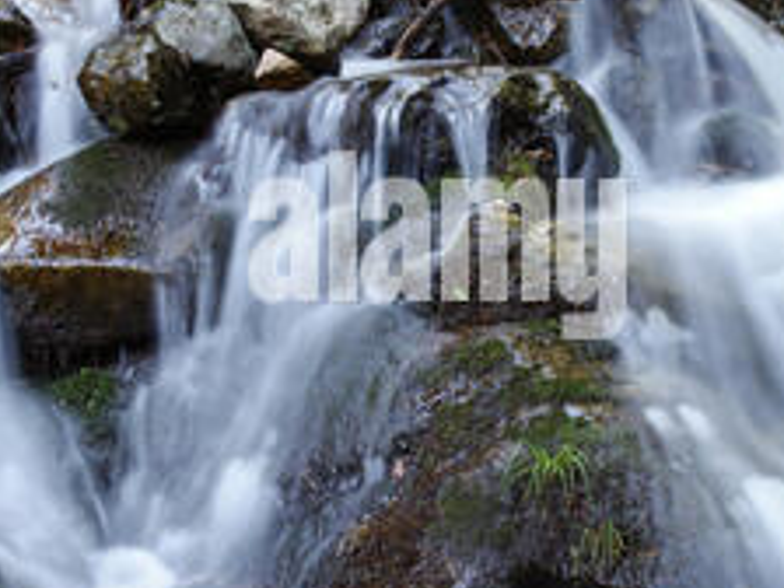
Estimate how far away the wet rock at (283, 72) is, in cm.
475.0
